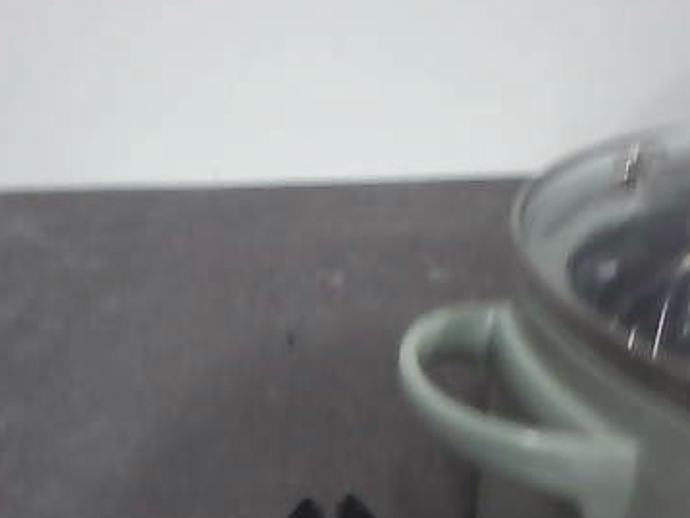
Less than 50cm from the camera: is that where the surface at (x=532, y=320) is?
yes
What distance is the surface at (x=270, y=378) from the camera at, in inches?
18.0in or so.
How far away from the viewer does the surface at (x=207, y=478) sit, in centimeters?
I'd estimate 38.1cm.
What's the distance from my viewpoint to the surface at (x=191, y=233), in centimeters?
Its depth is about 65.8cm.
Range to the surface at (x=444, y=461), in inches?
Its depth is about 15.3in.
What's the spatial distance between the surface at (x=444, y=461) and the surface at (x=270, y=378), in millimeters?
I get 113mm.
